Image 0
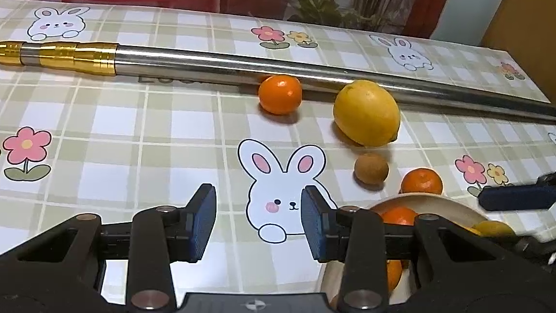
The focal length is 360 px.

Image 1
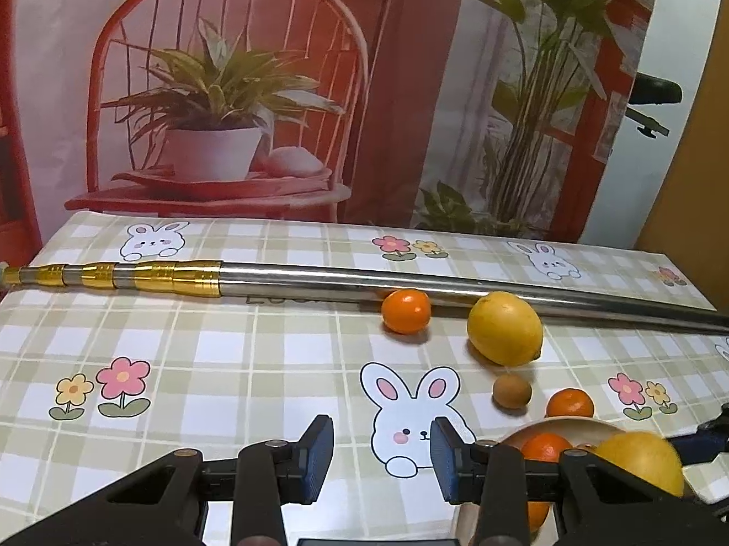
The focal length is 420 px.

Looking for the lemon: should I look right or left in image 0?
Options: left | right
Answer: right
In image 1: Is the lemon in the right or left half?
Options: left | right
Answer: right
